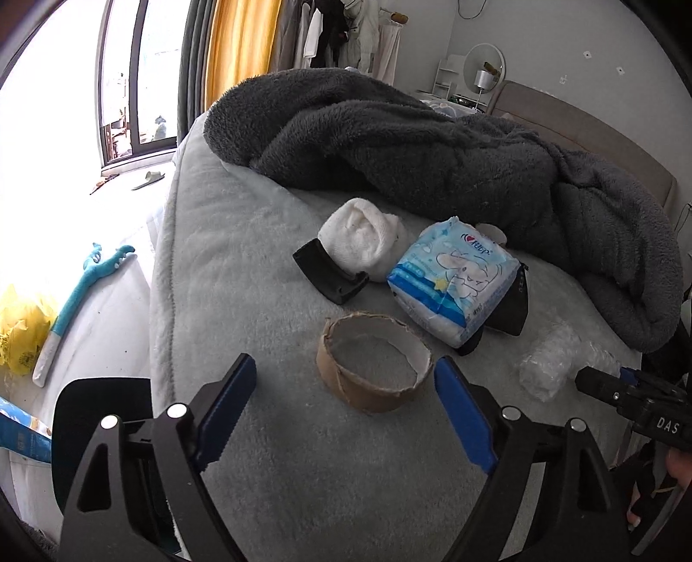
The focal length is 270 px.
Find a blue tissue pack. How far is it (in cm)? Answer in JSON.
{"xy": [454, 285], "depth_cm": 13.4}
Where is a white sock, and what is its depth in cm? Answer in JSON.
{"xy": [363, 242], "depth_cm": 16.4}
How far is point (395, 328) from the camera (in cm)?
13.4
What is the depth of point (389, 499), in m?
0.083
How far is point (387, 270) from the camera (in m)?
0.164
